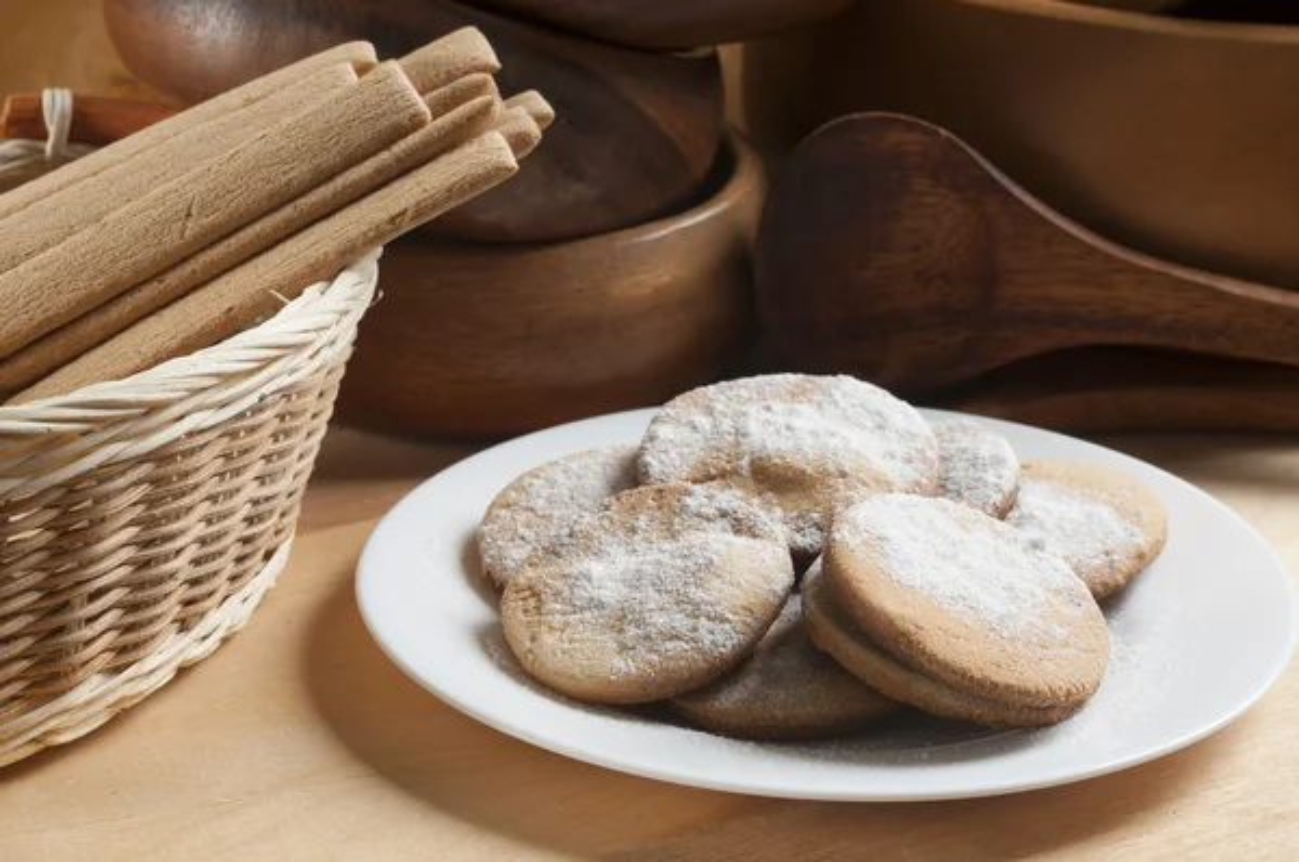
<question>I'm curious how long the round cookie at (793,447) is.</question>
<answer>0.070 m.</answer>
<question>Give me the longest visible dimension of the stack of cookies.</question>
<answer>0.146 m.</answer>
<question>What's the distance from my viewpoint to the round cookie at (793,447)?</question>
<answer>0.592 m.</answer>
